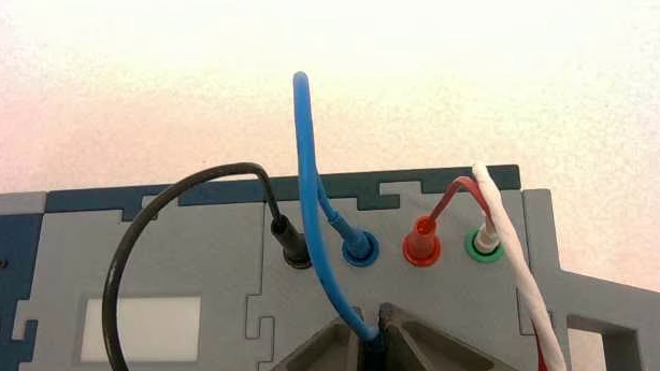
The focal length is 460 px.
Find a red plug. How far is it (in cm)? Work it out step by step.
Pixel: (422, 242)
Edges: (403, 241), (439, 241)
Span in pixels = 439 - 403 = 36 px
Actual span ≈ 1.2 cm
Depth = focal length × actual span / span in pixels = 460 × 1.2 / 36 = 15.3 cm
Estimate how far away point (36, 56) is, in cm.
33.1
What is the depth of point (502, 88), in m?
0.277
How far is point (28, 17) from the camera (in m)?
0.340
